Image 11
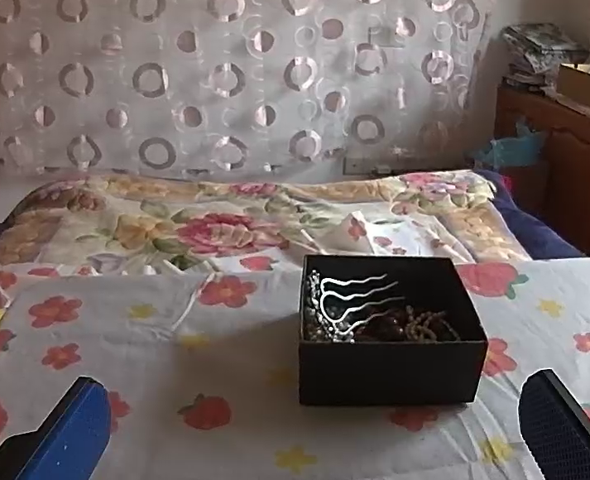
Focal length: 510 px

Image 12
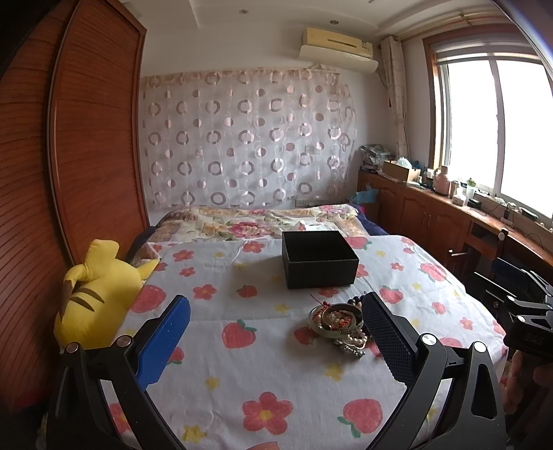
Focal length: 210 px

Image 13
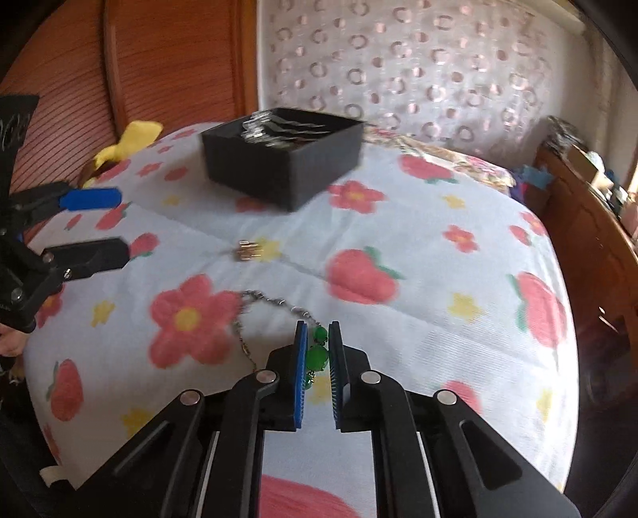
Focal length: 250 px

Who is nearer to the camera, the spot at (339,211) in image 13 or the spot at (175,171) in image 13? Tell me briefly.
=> The spot at (339,211) in image 13 is nearer the lens.
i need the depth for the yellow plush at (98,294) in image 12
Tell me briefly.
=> 0.43 metres, roughly.
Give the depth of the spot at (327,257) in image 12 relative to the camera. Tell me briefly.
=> Looks like 0.45 metres.
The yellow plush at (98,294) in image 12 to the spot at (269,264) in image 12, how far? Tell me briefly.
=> Around 0.50 metres, point to point.
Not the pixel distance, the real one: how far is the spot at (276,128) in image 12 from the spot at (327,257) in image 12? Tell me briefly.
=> About 1.86 metres apart.
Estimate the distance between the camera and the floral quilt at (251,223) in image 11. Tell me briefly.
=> The depth is 1.29 metres.
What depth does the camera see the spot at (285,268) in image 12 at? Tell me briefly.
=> Roughly 0.39 metres from the viewpoint.
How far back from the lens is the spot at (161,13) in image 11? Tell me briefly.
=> Estimated at 1.88 metres.
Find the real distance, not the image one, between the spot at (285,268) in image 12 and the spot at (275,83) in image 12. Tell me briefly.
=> approx 2.07 metres
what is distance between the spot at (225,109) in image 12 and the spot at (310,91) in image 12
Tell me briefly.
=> Estimated: 0.88 metres.
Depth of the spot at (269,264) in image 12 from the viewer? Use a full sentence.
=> The camera is 0.44 metres from the spot at (269,264) in image 12.
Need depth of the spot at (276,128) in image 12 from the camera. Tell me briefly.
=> Depth: 1.94 metres.
